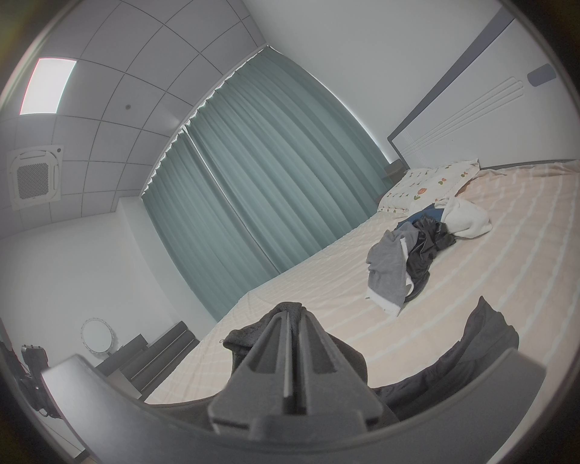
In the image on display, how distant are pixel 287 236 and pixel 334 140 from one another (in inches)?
45.48

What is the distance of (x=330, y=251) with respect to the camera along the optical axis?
113.3cm

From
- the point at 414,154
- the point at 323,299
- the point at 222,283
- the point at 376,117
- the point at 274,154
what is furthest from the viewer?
the point at 222,283

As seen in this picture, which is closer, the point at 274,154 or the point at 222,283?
the point at 274,154

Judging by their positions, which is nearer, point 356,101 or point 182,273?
point 356,101

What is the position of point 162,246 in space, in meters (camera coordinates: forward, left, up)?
(2.306, 2.251, -0.255)

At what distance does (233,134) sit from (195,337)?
293.5 cm

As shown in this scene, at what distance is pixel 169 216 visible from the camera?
7.143 feet

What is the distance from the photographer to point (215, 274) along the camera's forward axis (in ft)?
7.069

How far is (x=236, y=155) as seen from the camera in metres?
1.718

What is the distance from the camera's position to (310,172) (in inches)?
61.95

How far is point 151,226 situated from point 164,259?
68.9 centimetres

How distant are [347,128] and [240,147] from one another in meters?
1.237

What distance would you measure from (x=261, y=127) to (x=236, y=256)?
1.628m

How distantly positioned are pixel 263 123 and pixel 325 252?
61.89 inches

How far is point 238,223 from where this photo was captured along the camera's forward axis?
1.885 meters

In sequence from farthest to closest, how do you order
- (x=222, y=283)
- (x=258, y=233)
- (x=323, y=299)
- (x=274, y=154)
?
1. (x=222, y=283)
2. (x=258, y=233)
3. (x=274, y=154)
4. (x=323, y=299)

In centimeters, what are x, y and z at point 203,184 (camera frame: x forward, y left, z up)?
(189.8, 115.5, 64.7)

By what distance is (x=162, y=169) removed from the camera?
6.745ft

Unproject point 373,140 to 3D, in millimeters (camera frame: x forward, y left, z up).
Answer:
(1328, -857, 934)

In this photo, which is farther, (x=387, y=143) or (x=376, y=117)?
(x=387, y=143)

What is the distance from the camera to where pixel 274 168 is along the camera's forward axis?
64.84 inches

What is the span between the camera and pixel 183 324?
191.9cm
